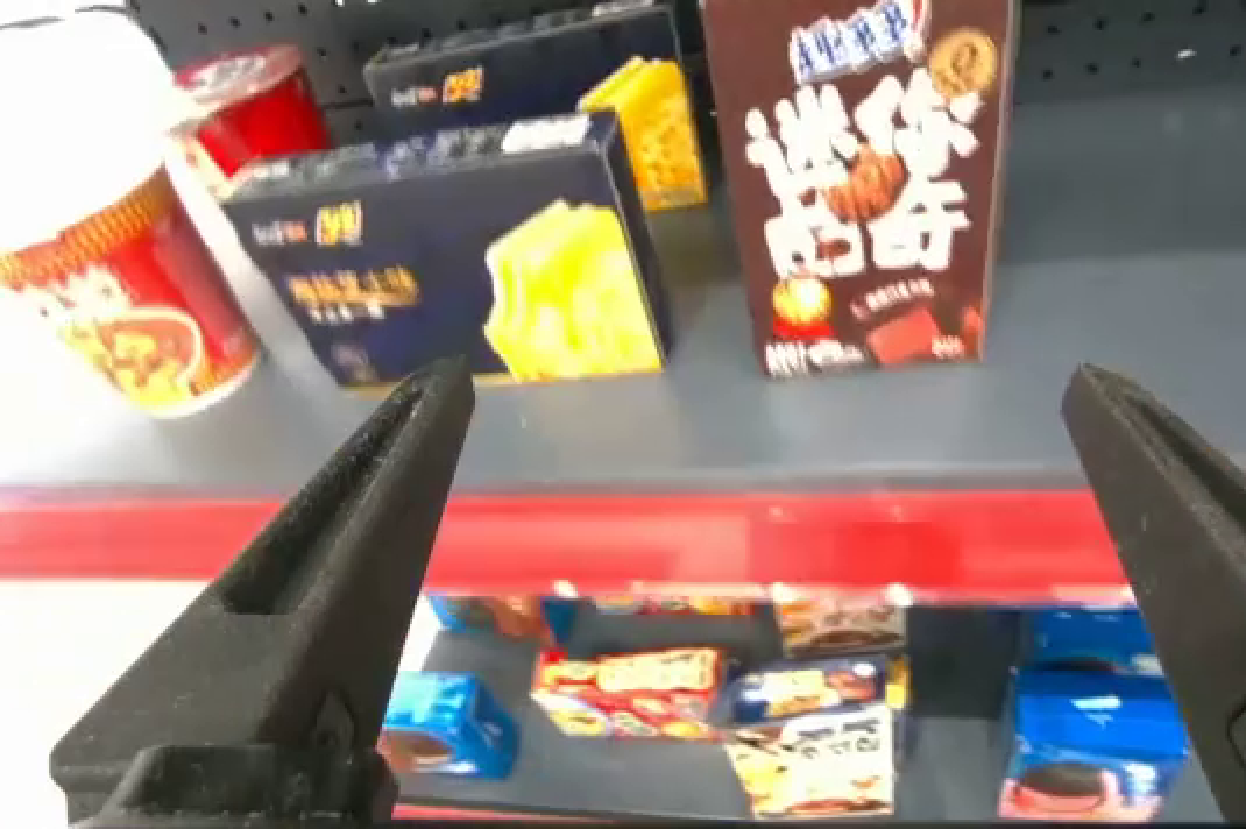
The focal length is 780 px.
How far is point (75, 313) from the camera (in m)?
0.33
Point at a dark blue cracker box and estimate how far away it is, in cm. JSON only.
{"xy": [466, 257], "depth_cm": 30.2}
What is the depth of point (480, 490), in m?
0.31
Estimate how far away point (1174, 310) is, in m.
0.32
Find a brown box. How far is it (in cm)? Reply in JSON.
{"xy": [860, 189], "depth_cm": 25.9}
